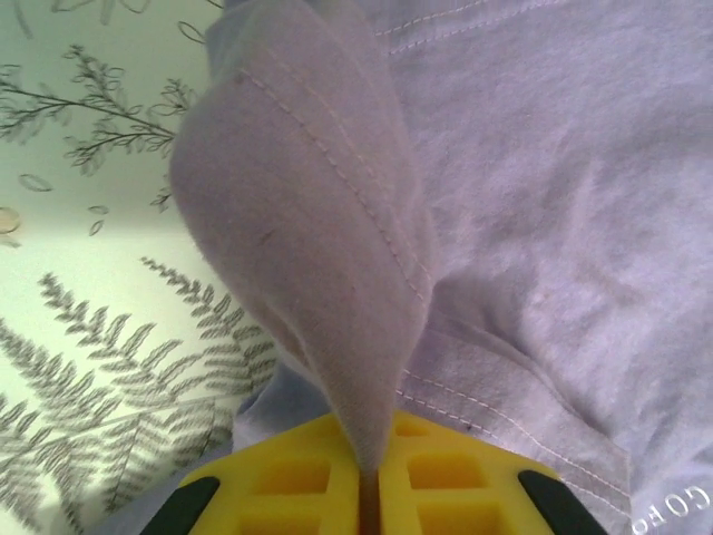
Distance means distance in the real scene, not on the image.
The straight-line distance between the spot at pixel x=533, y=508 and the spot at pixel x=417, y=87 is 0.122 m.
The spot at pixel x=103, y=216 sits 0.130 m from the camera.
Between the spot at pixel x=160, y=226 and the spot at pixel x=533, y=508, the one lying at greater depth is the spot at pixel x=160, y=226.
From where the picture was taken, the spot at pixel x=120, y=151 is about 0.127 m away.
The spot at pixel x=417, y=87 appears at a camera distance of 0.139 m.
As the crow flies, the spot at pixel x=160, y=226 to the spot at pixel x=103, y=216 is 0.017 m.
